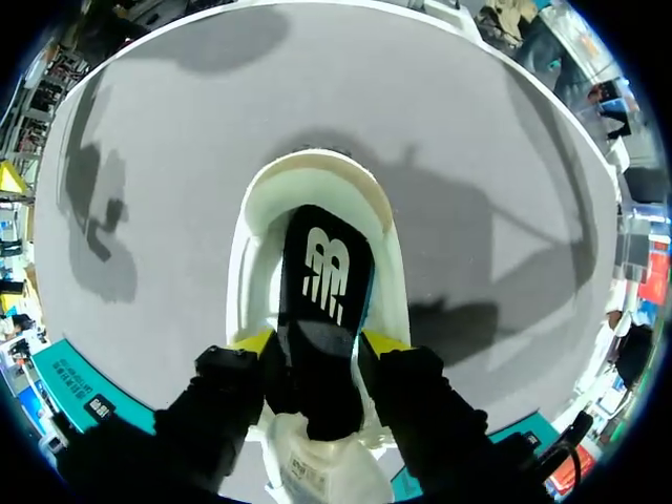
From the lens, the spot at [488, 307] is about 18.6 centimetres away.
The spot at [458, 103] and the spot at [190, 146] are 27.1 centimetres apart.
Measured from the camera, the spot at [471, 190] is 17.3 centimetres away.
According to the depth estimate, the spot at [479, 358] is 19.3 centimetres from the camera.
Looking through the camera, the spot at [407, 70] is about 15.9 centimetres away.
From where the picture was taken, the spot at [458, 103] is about 16.3 centimetres away.
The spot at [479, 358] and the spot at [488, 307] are 6.7 centimetres apart.
